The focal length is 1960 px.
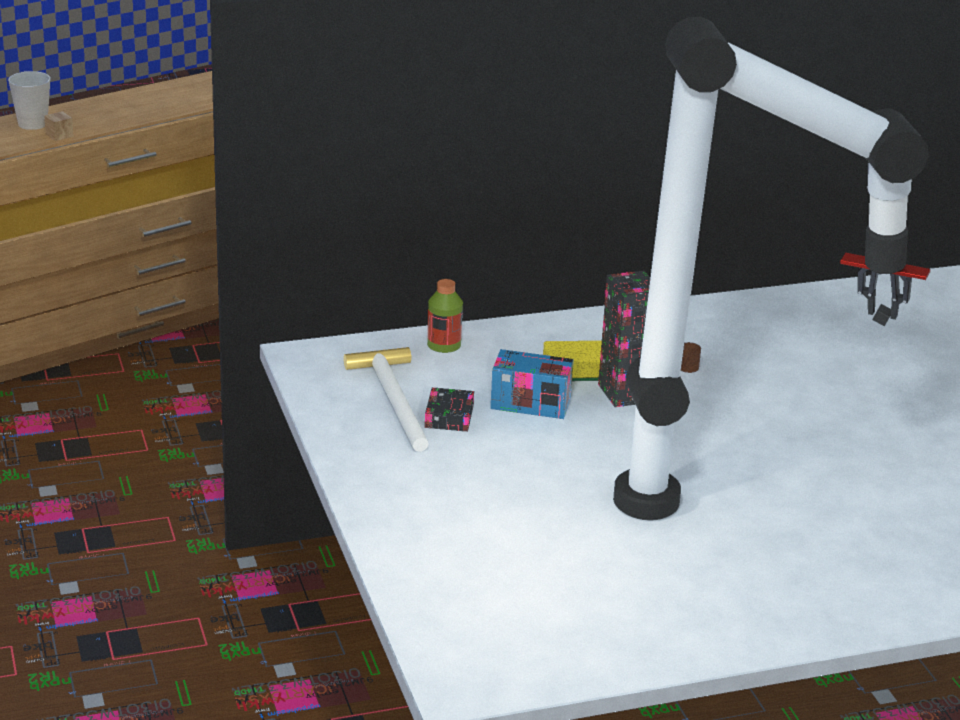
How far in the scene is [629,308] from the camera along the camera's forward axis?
3.112 m

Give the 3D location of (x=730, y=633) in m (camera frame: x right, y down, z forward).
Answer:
(0.343, 0.374, 2.689)

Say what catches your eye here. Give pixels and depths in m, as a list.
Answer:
- box (531, 384): 3.141 m

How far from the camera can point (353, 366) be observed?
10.699 ft

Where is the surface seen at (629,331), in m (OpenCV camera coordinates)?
(0.239, -0.045, 3.134)

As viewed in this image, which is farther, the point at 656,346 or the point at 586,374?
the point at 586,374

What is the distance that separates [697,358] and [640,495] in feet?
1.493

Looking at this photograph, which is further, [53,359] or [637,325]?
[53,359]

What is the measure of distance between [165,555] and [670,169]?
163.4 centimetres

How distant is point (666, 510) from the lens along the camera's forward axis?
291.5cm

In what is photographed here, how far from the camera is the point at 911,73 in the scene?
12.613 feet

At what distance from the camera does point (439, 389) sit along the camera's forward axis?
317.1 centimetres

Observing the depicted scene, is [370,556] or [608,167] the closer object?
[370,556]

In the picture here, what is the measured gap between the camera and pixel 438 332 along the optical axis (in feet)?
10.883

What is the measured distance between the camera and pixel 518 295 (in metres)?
3.822

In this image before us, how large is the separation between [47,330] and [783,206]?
1622 millimetres

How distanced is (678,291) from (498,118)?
38.06 inches

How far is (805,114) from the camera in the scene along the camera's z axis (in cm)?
263.1
